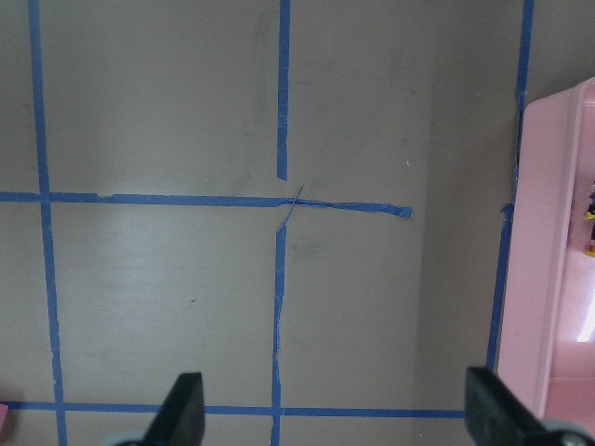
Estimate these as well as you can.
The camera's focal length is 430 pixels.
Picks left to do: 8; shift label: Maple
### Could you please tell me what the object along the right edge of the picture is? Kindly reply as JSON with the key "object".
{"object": "pink bin"}

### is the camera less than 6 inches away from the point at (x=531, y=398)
no

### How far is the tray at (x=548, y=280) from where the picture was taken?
The tray at (x=548, y=280) sits about 14.6 inches away.

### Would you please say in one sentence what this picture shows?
A grey surface is marked into sections with blue tape, with part of a pink container and dark gripper fingers at the edges of the view.

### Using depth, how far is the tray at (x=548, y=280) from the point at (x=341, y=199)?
Roughly 7.9 inches in a straight line.

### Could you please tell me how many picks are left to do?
8 picks

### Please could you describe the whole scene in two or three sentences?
The camera looks down on a grey work surface crossed by blue tape lines that form a rough grid, with some gaps in the lines. A pink container is partly visible on the right, with something black and yellow inside it. Two dark, blurry gripper fingers reach in from the bottom, and the middle of the surface is clear of objects.

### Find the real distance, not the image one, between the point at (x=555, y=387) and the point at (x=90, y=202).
21.3 inches

